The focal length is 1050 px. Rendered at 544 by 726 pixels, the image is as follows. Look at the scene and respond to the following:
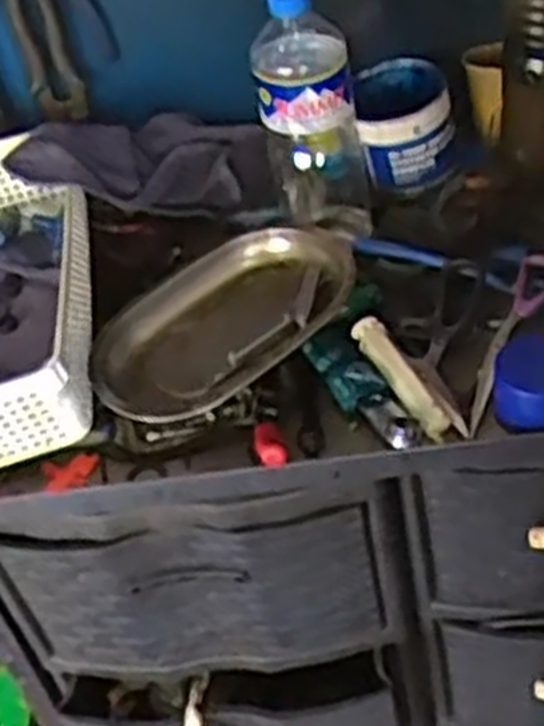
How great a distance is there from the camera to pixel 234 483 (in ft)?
2.520

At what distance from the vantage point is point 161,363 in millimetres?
832

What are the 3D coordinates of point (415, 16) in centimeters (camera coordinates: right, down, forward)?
(13.9, -33.6, 99.3)

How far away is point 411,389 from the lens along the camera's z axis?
781 mm

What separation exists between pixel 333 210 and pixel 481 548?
0.320m

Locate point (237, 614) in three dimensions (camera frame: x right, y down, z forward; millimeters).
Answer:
(-28, 207, 905)

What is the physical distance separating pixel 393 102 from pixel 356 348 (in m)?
0.338

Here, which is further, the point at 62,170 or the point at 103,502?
the point at 62,170

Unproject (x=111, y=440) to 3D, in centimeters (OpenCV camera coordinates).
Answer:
(-12.3, 5.9, 82.7)

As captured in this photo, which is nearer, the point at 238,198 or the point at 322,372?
the point at 322,372

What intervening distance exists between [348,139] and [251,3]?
0.573 feet

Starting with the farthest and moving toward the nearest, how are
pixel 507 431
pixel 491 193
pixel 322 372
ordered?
pixel 491 193, pixel 322 372, pixel 507 431

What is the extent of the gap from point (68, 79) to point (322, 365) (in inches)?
15.96

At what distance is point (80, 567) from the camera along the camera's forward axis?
860 millimetres

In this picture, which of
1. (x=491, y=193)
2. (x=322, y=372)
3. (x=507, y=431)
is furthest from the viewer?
(x=491, y=193)

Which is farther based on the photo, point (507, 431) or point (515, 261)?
point (515, 261)

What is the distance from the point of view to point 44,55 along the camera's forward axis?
98.6 centimetres

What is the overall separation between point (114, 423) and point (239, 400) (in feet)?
0.320

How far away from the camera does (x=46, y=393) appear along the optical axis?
76.3cm

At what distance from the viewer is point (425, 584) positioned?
0.917 metres

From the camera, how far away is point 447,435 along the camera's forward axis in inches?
30.10

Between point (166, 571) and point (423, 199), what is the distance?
399mm

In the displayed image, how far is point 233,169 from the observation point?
1016mm
